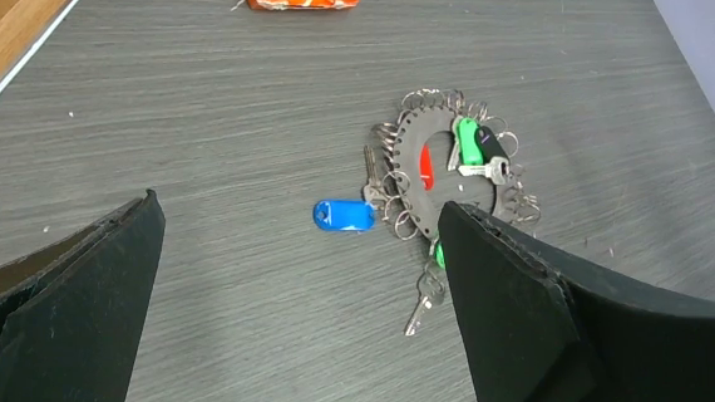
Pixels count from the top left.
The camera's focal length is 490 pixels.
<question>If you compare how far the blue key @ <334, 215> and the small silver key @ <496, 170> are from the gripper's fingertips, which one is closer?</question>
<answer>blue key</answer>
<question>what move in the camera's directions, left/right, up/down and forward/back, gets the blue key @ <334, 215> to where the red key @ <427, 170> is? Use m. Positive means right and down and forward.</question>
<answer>+0.079, -0.030, +0.055</answer>
